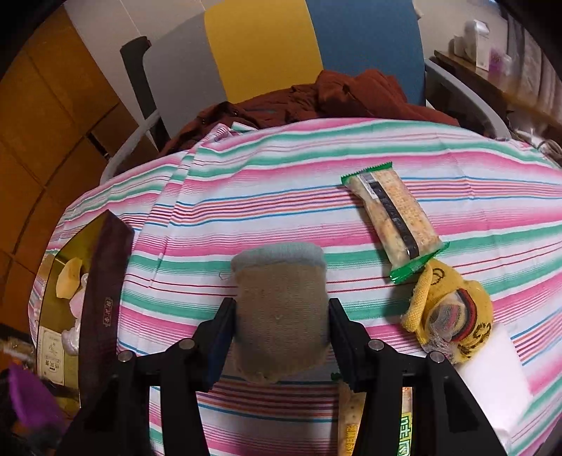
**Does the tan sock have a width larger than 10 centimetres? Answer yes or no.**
No

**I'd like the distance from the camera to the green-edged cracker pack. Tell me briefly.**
About 16.9 centimetres from the camera.

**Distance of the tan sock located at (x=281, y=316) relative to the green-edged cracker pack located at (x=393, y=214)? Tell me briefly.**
13.6 centimetres or so.

